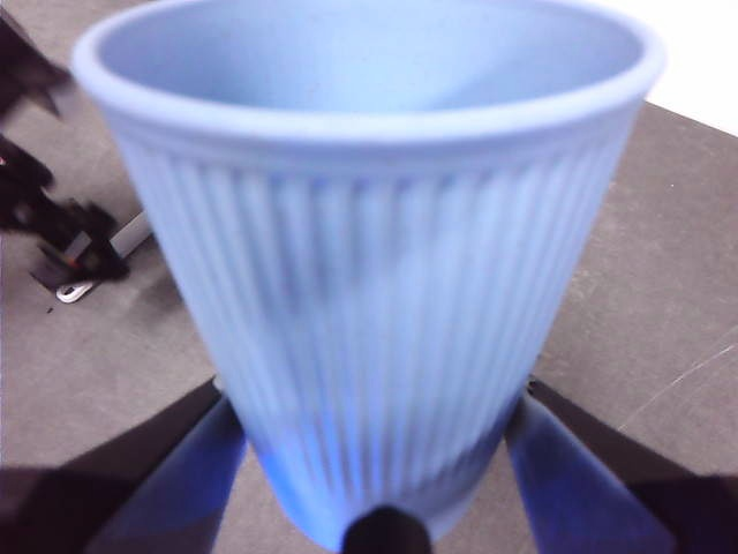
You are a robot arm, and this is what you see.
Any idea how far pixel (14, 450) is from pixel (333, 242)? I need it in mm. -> 406 mm.
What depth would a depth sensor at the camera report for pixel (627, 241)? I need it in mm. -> 534 mm.
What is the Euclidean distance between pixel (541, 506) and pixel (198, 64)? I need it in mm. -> 103 mm.
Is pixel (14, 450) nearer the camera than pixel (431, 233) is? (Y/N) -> N.
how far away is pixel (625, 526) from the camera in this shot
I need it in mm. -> 77 mm.
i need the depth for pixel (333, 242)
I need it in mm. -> 55 mm.
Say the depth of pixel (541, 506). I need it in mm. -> 104 mm.
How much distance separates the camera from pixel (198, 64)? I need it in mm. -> 85 mm.
